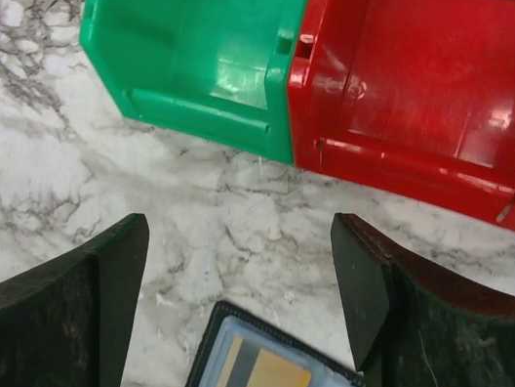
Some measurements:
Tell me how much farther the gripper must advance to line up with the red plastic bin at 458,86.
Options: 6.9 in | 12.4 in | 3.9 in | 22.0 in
3.9 in
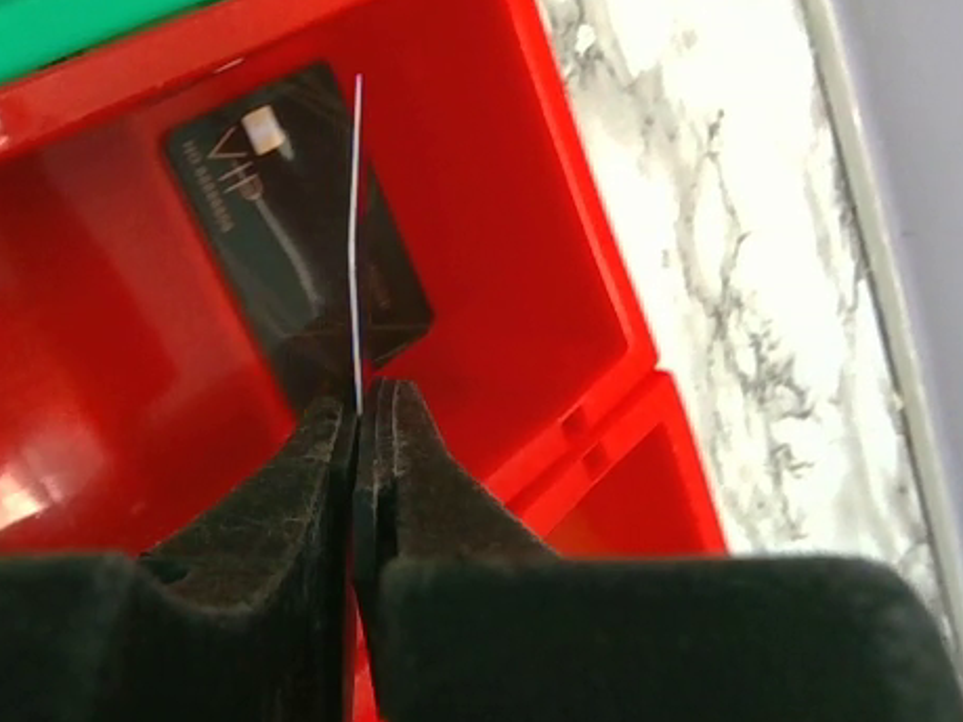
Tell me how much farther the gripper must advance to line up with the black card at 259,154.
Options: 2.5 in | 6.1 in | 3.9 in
3.9 in
